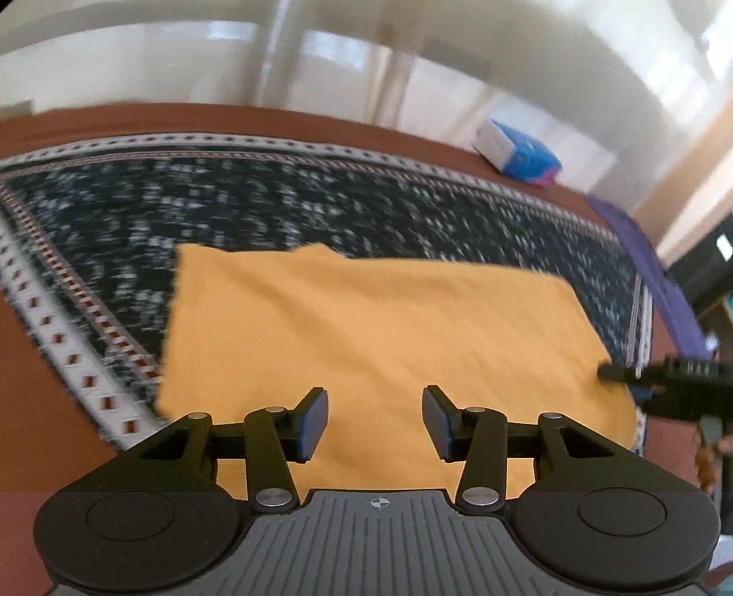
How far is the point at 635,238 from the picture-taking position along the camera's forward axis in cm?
56.2

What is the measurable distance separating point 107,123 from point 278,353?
363 millimetres

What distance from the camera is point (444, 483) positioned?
0.621ft

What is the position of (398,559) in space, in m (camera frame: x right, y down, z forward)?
(0.005, 0.040, 0.043)

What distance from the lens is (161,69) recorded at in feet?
1.076

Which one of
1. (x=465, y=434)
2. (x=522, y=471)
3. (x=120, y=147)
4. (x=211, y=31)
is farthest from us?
(x=211, y=31)

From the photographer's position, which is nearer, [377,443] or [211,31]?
[377,443]

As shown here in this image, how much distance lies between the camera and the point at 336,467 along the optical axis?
0.178 metres

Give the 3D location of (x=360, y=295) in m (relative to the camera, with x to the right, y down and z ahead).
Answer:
(-0.004, -0.002, 0.251)

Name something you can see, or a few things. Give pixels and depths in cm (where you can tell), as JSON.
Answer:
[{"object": "yellow cloth", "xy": [373, 321], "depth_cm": 24.3}, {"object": "purple cloth", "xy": [646, 255], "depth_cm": 53.9}, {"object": "dark patterned bedspread", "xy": [269, 208], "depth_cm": 28.1}, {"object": "brown sheet", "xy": [15, 368]}]

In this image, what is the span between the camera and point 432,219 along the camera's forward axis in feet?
1.107

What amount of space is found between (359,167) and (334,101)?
16.7cm

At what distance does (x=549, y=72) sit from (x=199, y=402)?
2.039ft

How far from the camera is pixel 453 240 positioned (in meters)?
0.329

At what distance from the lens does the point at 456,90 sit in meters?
0.458

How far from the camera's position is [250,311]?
21.7 cm

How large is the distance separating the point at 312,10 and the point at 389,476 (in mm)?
473

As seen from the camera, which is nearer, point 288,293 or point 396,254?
point 288,293
